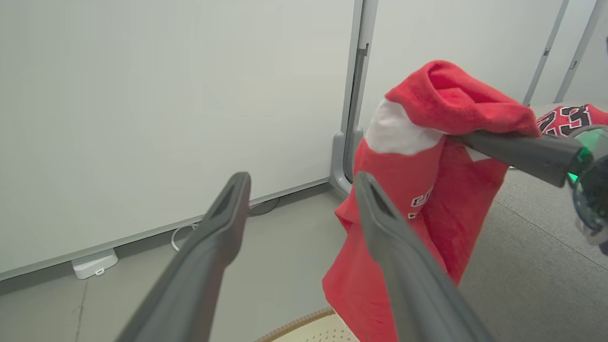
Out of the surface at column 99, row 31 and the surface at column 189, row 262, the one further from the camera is the surface at column 99, row 31.
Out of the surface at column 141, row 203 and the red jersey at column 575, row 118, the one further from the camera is the surface at column 141, row 203.
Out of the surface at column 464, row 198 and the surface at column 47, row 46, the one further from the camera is the surface at column 47, row 46.
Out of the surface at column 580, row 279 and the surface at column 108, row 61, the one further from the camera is the surface at column 108, row 61.
